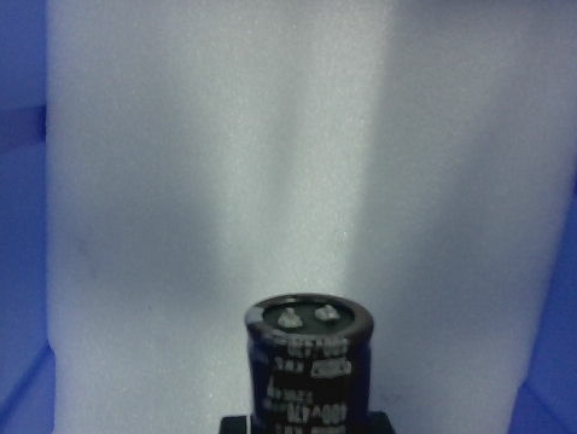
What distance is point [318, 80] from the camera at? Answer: roughly 19.6 cm
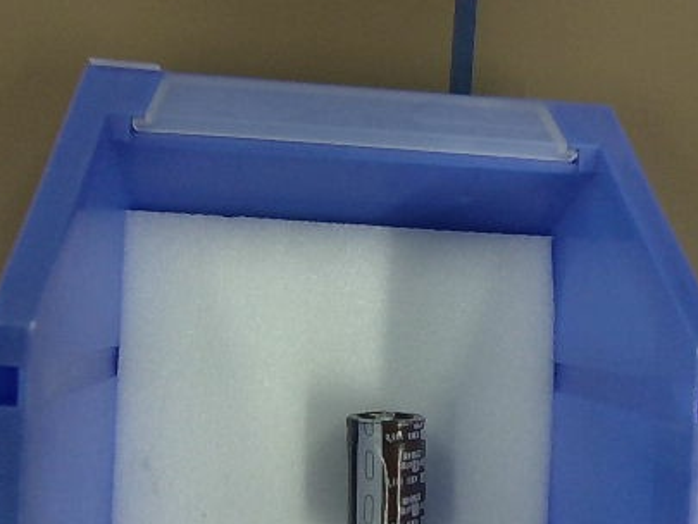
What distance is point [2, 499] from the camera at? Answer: roughly 20.6 cm
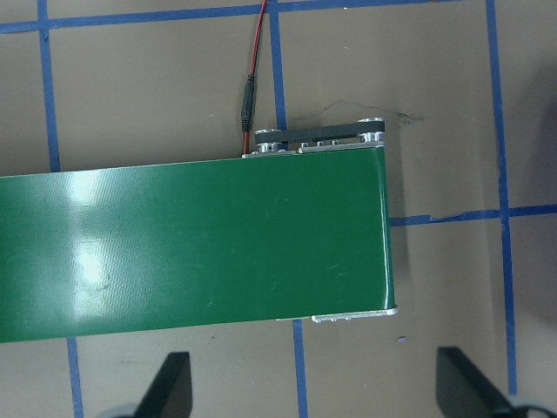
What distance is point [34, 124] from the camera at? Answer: roughly 42.3 cm
